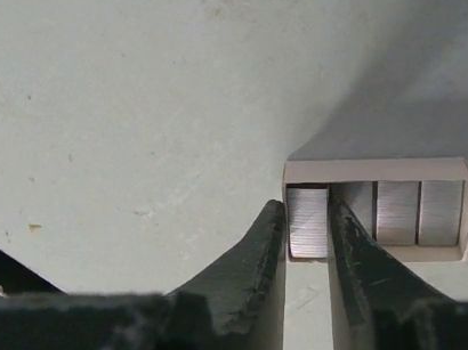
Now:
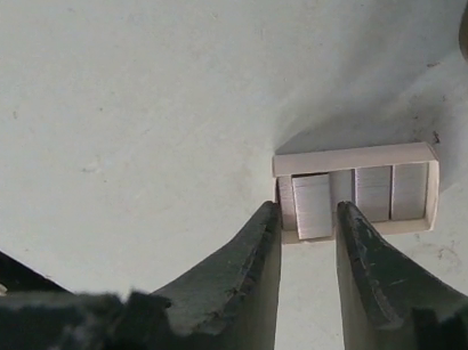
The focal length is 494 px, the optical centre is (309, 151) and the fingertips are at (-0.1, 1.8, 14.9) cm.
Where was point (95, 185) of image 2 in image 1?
[147, 228]
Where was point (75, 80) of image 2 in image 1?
[128, 124]
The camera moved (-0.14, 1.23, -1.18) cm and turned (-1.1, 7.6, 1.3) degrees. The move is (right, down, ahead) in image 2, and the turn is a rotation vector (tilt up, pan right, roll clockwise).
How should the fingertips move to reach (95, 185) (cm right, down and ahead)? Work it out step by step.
Match in image 1: (147, 228)
Lens distortion: small
With the camera's turn undone = (147, 228) rotated by (1.1, -7.6, -1.3) degrees = (73, 227)
Shift in y = 227 − 185 = 42 px
Pixels from centre = 227 − 151 = 76 px
Depth = (focal length × move down − pixels from centre × move ahead) ÷ shift = (494 × 1.23 − 76 × (-1.18)) ÷ 42 = (607.62 − (-89.68)) ÷ 42 = 697.3 ÷ 42 = 16.6 cm
Right of the camera = (x − centre x) × depth ÷ focal length = (95 − 309) × 16.6 ÷ 494 = -7.2 cm
Down from the camera = (y − centre y) × depth ÷ focal length = (185 − 151) × 16.6 ÷ 494 = 1.1 cm
From the fingertips = (right, down, depth) − fingertips = (-7.2, 1.1, 16.6) − (-0.1, 1.8, 14.9) = (-7.1, -0.7, 1.7) cm
If I closed now, would that point be between the fingertips? no
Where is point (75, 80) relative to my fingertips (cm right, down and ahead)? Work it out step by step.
Match in image 1: (128, 124)
Lens distortion: small
With the camera's turn undone = (128, 124) rotated by (1.1, -7.6, -1.3) degrees = (48, 118)
Shift in y = 118 − 80 = 38 px
Pixels from centre = 118 − 151 = -33 px
Depth = (focal length × move down − pixels from centre × move ahead) ÷ shift = (494 × 1.23 − (-33) × (-1.18)) ÷ 38 = (607.62 − 38.94) ÷ 38 = 568.68 ÷ 38 = 15.0 cm
Right of the camera = (x − centre x) × depth ÷ focal length = (75 − 309) × 15.0 ÷ 494 = -7.1 cm
Down from the camera = (y − centre y) × depth ÷ focal length = (80 − 151) × 15.0 ÷ 494 = -2.2 cm
From the fingertips = (right, down, depth) − fingertips = (-7.1, -2.2, 15.0) − (-0.1, 1.8, 14.9) = (-7.0, -4.0, 0.1) cm
If I closed now, would that point be between the fingertips? no
